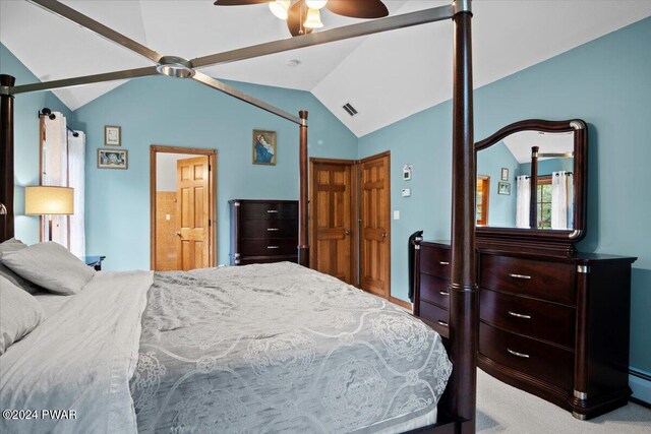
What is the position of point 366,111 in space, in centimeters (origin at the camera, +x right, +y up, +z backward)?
(58, 149, -501)

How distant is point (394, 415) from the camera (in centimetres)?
128

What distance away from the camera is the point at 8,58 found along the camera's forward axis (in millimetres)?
2816

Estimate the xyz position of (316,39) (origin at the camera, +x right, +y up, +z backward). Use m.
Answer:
(-0.04, 0.84, -1.67)

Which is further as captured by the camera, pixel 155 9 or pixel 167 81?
pixel 167 81

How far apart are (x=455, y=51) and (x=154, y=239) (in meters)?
4.38

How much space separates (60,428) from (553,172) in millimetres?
3133

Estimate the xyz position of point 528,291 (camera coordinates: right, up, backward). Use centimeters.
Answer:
(138, -51, -242)

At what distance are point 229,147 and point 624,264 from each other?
4.44 m

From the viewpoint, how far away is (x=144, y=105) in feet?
15.1

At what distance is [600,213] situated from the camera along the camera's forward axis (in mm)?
2494

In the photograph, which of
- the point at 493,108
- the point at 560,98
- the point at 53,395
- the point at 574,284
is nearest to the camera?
the point at 53,395

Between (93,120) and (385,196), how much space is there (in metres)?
3.89

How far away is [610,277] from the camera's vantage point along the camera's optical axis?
2197mm

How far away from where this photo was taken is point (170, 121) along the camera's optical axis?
15.5 ft

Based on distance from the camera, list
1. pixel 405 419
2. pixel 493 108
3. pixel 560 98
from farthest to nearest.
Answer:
pixel 493 108
pixel 560 98
pixel 405 419

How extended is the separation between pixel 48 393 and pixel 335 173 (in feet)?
16.4

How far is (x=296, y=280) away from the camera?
2.27 metres

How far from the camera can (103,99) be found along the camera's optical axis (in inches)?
175

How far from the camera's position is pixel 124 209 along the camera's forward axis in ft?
14.9

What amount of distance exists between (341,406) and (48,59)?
3.76 meters

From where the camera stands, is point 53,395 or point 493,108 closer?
point 53,395

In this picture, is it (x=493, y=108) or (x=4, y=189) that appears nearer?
(x=4, y=189)
